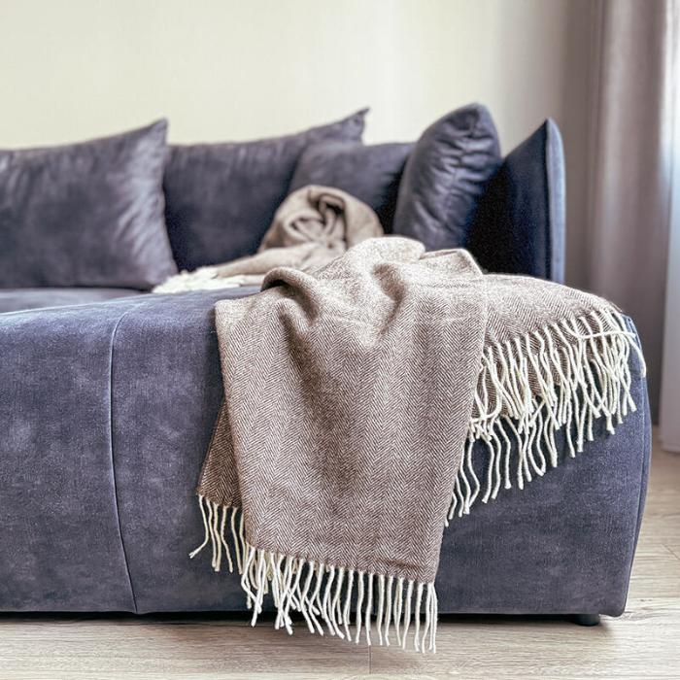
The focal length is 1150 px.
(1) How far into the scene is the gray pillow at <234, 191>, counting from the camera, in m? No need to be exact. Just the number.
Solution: 2.64
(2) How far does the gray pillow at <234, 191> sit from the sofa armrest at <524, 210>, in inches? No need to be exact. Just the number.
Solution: 33
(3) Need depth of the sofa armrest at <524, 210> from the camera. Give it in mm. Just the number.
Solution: 2015
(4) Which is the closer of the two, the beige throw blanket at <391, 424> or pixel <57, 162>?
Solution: beige throw blanket at <391, 424>
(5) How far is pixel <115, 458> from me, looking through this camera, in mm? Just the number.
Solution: 1562
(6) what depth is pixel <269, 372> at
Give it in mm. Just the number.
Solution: 1523
